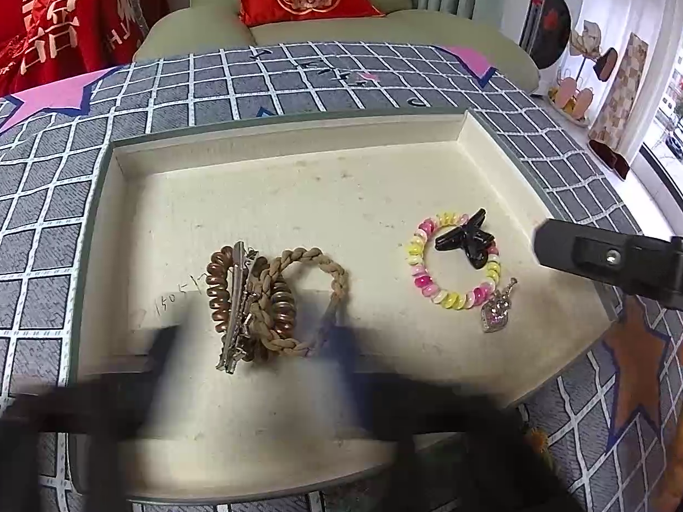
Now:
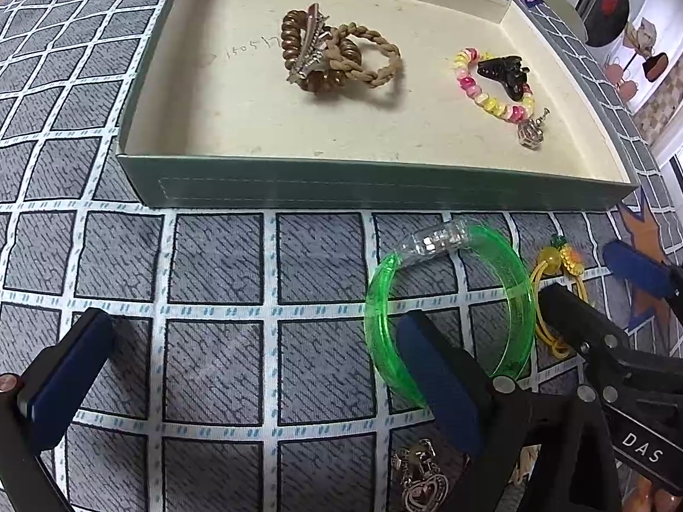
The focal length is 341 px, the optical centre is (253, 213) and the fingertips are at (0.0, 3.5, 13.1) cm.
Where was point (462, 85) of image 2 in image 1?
[418, 284]
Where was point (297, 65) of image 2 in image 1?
[223, 342]
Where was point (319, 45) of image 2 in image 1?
[247, 313]
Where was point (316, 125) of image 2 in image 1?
[253, 403]
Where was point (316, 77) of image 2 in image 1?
[247, 349]
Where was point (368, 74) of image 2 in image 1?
[303, 347]
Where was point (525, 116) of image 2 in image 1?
[489, 293]
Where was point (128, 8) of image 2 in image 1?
[55, 221]
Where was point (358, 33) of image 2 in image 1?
[296, 258]
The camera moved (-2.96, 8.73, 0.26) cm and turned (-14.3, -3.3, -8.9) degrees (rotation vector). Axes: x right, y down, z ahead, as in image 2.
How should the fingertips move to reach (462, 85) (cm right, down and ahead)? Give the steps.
Same point in image 1: (418, 284)
Lens distortion: too large to triangulate
Depth ≈ 16.4 cm
Right of the camera ≈ 12.5 cm
Down from the camera ≈ -7.6 cm
From the fingertips = (right, down, depth) - fingertips = (12.5, -7.6, 16.4) - (0.0, 3.5, 13.1) = (12.5, -11.1, 3.3) cm
Between the fingers? no
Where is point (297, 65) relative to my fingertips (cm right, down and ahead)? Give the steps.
Same point in image 1: (223, 342)
Lens distortion: too large to triangulate
Depth ≈ 14.6 cm
Right of the camera ≈ 2.0 cm
Down from the camera ≈ -6.8 cm
From the fingertips = (right, down, depth) - fingertips = (2.0, -6.8, 14.6) - (0.0, 3.5, 13.1) = (2.0, -10.3, 1.5) cm
Between the fingers? no
